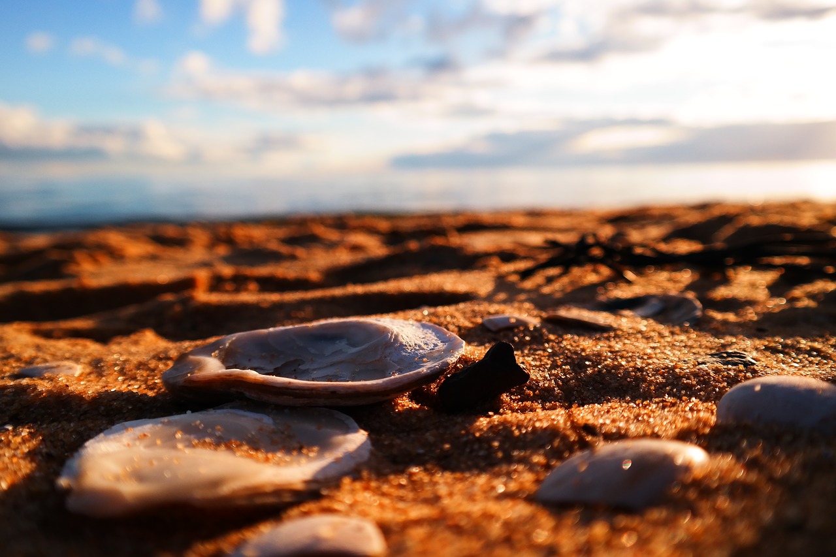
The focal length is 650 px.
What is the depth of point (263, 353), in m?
0.173
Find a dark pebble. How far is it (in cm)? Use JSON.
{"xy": [482, 380], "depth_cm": 15.5}
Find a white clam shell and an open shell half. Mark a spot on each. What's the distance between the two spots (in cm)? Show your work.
White clam shell: pixel (213, 458), depth ≈ 12.2 cm
Open shell half: pixel (320, 363), depth ≈ 16.9 cm
Offset across the image ≈ 1.8 cm
Depth offset = 16.9 − 12.2 = 4.7 cm
Distance = √(offset across the image² + depth offset²) = √(1.8² + 4.7²) = 5.0 cm
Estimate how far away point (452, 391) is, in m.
0.154
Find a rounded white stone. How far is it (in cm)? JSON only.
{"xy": [622, 473], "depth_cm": 11.1}
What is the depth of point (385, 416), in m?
0.149
